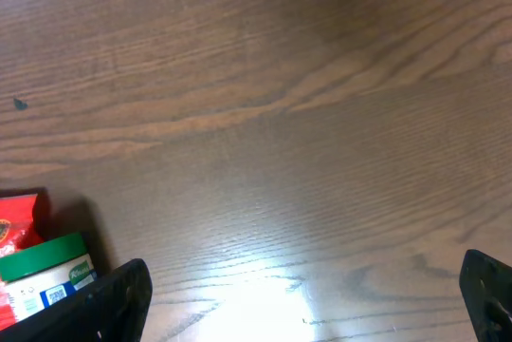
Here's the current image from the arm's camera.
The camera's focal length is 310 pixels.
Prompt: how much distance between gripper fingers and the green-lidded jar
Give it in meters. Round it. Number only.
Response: 0.29

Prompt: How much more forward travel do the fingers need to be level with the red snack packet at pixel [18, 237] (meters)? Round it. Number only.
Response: 0.18

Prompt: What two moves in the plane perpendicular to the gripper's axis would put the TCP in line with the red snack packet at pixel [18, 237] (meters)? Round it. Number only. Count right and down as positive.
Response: (-0.28, 0.12)

